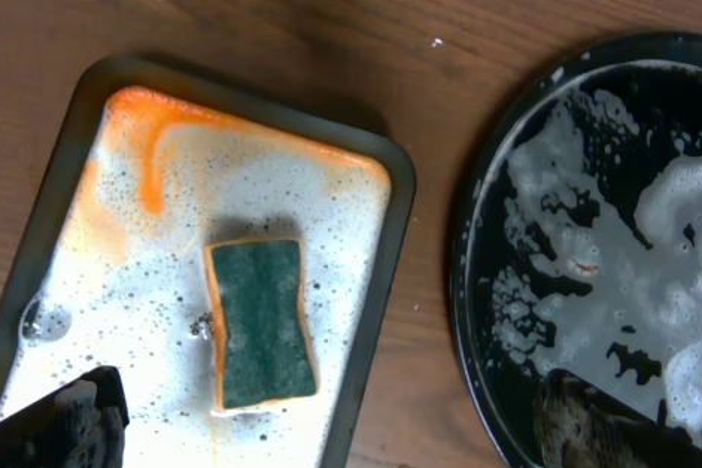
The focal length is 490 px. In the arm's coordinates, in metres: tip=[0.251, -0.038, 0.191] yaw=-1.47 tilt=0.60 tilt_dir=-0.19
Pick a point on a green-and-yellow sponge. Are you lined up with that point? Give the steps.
Green-and-yellow sponge: pixel (260, 324)
Spot straight below the gripper: (266, 320)
Gap right in the picture ≈ -0.004 m
Gap up in the picture ≈ -0.002 m
Picture right, in the arm's axes = (cos(yaw), sin(yaw)) = (cos(-1.47), sin(-1.47)) = (0.101, -0.995)
Picture up, in the arm's axes = (-sin(yaw), cos(yaw)) = (0.995, 0.101)
Move = gap right × picture right + gap up × picture up = -0.004 × (0.101, -0.995) + (-0.002) × (0.995, 0.101) = (-0.002, 0.004) m
Goal = tip + move = (0.251, -0.038) + (-0.002, 0.004) = (0.249, -0.034) m
Length of the move = √((-0.002)² + 0.004²) = 0.004 m
Lined up (within 0.02 m)? 0.004 < 0.02, so yes
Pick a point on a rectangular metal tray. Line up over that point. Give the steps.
Rectangular metal tray: pixel (75, 118)
Spot straight below the gripper: (266, 320)
Gap right in the picture ≈ -0.107 m
Gap up in the picture ≈ 0.107 m
Picture right, in the arm's axes = (cos(yaw), sin(yaw)) = (cos(-1.47), sin(-1.47)) = (0.101, -0.995)
Picture up, in the arm's axes = (-sin(yaw), cos(yaw)) = (0.995, 0.101)
Move = gap right × picture right + gap up × picture up = -0.107 × (0.101, -0.995) + 0.107 × (0.995, 0.101) = (0.096, 0.117) m
Goal = tip + move = (0.251, -0.038) + (0.096, 0.117) = (0.347, 0.079) m
Length of the move = √(0.096² + 0.117²) = 0.151 m
Lined up before moving (within 0.02 m)? 0.151 ≥ 0.02, so no
